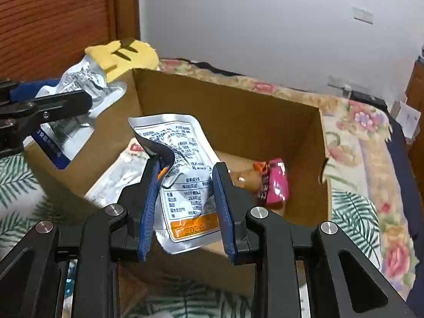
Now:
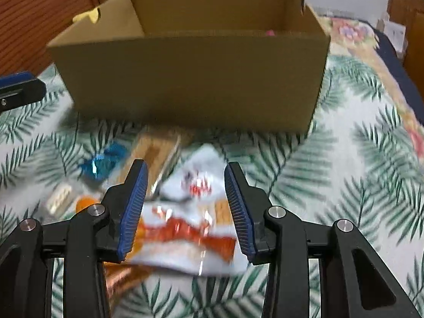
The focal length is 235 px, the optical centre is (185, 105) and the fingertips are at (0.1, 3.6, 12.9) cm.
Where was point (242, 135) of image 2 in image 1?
[209, 292]
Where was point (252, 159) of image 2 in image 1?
out of view
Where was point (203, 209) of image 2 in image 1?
out of view
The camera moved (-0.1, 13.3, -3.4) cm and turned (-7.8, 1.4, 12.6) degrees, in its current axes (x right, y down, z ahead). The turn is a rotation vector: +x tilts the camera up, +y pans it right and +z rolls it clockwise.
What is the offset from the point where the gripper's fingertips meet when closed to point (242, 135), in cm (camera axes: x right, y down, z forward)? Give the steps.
Match in image 1: (209, 292)
Lens distortion: too large to triangulate
Depth by eye ≈ 25.9 cm
Right of the camera = (x - centre x) × depth / focal length = (242 - 185) × 25.9 / 235 = 6.3 cm
Down from the camera = (y - centre y) × depth / focal length = (135 - 105) × 25.9 / 235 = 3.3 cm
Offset = (right, down, depth) - fingertips = (6.3, 3.3, 25.9) - (0.1, 3.6, 12.9) = (6.2, -0.3, 13.0) cm
Would the fingertips close on that exact spot? no
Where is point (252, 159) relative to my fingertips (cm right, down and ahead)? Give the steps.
Match in image 1: out of view, so can't triangulate
Depth by eye ≈ 23.3 cm
Right of the camera ≈ 7.0 cm
Down from the camera ≈ 5.6 cm
Offset = (right, down, depth) - fingertips = (7.0, 5.6, 23.3) - (0.1, 3.6, 12.9) = (6.9, 2.0, 10.4) cm
Would the fingertips close on that exact spot? no
